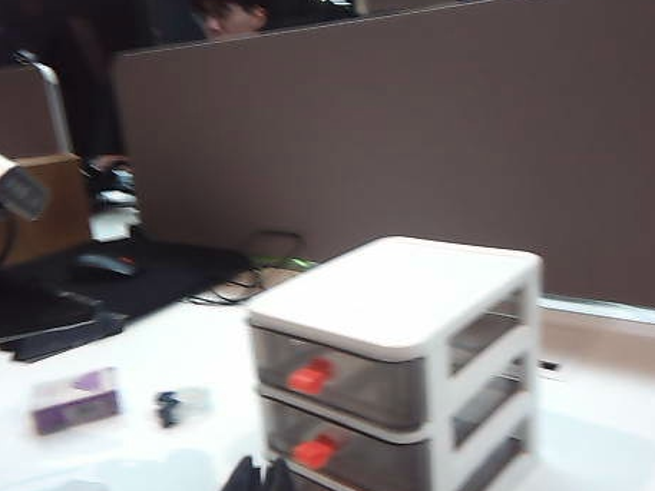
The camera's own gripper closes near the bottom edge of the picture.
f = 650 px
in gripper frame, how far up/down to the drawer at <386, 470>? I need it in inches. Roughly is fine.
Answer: Go 9 in down.
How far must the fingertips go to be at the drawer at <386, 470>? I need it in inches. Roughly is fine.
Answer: My estimate: 12 in.
